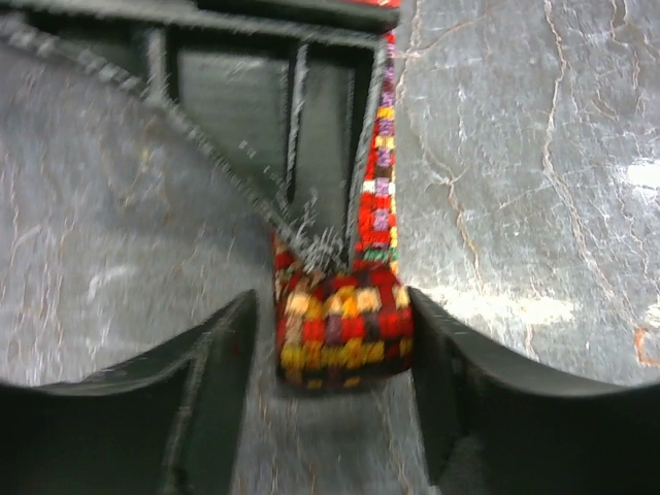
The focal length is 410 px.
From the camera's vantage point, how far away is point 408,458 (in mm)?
143

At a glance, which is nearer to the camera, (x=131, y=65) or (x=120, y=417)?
(x=120, y=417)

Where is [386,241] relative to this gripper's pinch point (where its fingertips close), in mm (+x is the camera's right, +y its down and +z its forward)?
(21, -21, 8)

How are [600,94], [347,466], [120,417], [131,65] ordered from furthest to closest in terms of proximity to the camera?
[600,94] > [347,466] > [131,65] > [120,417]

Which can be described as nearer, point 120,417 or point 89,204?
point 120,417

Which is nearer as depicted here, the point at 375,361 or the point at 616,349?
the point at 375,361

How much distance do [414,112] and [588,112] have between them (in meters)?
0.081

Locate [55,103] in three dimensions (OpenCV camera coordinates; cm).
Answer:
(-13.1, -6.8, 18.8)

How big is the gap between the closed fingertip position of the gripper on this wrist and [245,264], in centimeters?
4.0

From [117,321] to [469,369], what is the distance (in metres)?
0.137

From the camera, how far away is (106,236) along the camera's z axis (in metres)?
0.168

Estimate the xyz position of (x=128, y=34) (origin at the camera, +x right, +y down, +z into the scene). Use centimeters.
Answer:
(-5.2, -5.4, 10.1)

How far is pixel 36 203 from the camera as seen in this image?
0.172m

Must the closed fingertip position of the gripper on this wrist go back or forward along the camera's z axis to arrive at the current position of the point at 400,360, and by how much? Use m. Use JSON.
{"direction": "back", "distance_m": 0.031}

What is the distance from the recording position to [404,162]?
178 mm

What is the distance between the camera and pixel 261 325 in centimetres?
15.7

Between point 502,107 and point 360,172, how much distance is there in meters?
0.097

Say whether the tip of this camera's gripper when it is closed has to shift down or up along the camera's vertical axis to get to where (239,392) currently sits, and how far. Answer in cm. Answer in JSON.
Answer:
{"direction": "down", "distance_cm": 2.1}

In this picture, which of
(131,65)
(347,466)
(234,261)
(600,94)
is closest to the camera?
(131,65)

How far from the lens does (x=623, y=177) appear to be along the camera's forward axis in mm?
176

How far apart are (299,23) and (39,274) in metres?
0.143

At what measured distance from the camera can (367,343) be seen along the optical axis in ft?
0.370

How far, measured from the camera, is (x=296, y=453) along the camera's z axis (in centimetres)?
14.3

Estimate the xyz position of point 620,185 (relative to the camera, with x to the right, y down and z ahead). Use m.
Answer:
(0.124, -0.028, 0.175)

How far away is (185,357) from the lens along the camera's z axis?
86 millimetres

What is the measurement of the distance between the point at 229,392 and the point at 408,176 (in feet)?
0.384

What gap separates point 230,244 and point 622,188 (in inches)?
6.70
